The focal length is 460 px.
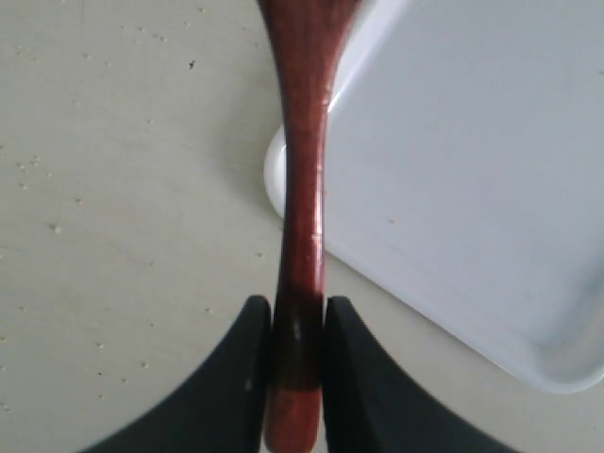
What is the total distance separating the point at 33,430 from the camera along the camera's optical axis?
0.773 feet

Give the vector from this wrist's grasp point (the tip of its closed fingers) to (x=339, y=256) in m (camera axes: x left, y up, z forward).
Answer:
(-0.020, 0.007, 0.110)

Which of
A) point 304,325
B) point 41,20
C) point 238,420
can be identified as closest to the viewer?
point 238,420

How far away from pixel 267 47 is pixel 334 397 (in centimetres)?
18.1

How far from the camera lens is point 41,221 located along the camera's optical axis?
0.762 feet

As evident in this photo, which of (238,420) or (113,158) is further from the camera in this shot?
(113,158)

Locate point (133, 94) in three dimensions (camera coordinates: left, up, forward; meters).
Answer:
(0.082, 0.055, 0.230)

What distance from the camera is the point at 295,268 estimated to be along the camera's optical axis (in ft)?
0.332

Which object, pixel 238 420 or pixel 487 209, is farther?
pixel 487 209

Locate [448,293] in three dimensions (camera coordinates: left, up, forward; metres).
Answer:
(-0.074, -0.043, 0.233)

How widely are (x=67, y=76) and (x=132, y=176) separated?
57mm

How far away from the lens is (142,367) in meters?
0.235

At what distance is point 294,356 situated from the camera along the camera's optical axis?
102 millimetres

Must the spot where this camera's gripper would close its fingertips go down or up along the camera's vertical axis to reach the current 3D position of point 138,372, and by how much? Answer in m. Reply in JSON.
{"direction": "down", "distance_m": 0.051}

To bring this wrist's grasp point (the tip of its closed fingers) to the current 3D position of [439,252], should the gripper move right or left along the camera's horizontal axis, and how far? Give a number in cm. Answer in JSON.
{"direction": "right", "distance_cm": 7.0}

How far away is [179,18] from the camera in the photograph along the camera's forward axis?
22.9 cm

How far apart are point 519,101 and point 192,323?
0.644 feet

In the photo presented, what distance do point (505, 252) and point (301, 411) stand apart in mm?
166

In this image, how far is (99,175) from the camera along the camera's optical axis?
0.759 ft

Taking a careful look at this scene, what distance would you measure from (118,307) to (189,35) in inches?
5.48

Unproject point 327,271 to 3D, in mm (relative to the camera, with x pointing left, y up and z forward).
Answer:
(-14, -32, 233)

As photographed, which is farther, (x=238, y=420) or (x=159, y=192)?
(x=159, y=192)

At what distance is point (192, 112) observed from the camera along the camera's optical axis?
23.1 cm

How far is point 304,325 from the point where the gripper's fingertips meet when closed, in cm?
1.9

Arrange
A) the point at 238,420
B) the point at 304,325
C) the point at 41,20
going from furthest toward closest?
the point at 41,20 → the point at 304,325 → the point at 238,420

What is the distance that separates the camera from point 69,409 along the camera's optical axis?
235mm

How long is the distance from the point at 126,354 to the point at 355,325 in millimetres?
174
